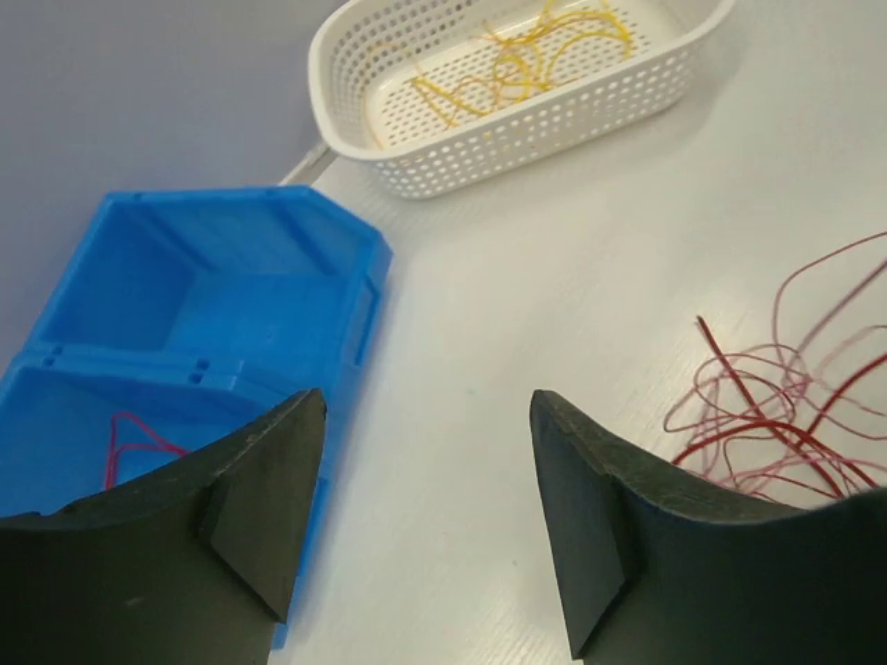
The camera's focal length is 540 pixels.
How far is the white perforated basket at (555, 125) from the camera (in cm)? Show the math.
Physical size ~ 31.9 cm
Edges: (311, 99), (677, 99)
Size in pixels = 677 - 311 = 366 px
Depth = focal length * physical size / size in pixels = 540 * 31.9 / 366 = 47.1 cm
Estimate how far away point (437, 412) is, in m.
0.414
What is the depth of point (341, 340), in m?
0.401
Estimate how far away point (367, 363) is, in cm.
45.0
